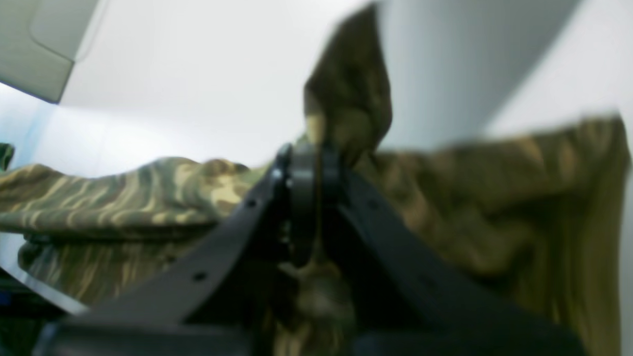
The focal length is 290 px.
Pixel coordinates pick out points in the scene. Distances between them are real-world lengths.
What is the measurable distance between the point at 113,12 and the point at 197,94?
45.3 cm

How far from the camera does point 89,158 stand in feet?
1.481

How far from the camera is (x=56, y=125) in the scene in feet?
1.864

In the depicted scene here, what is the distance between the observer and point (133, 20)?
53.0 cm

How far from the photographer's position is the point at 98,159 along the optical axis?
0.435 metres

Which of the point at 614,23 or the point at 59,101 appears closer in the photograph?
the point at 614,23

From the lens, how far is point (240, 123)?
0.301 m

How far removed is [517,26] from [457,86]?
5.4 cm

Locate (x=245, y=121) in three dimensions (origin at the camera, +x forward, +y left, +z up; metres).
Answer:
(0.298, 0.074, 0.059)

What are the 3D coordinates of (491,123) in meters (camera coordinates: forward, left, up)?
(0.186, -0.113, 0.035)

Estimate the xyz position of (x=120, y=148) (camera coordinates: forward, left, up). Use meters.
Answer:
(0.412, 0.288, 0.043)

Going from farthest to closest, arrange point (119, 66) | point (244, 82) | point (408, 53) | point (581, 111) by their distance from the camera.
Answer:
point (119, 66) → point (244, 82) → point (408, 53) → point (581, 111)

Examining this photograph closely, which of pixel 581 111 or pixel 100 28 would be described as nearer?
pixel 581 111

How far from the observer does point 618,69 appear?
0.162m

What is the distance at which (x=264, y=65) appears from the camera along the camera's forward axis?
1.017 feet

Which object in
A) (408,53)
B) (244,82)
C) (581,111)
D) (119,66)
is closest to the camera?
(581,111)

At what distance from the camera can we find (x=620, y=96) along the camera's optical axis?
0.520 ft

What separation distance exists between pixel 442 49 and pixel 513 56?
4.7 centimetres

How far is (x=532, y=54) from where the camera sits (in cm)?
18.6

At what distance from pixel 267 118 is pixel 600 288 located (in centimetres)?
26.0

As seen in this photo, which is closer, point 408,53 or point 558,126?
point 558,126

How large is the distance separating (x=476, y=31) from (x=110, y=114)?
52.4 cm

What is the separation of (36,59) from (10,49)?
4.2 cm
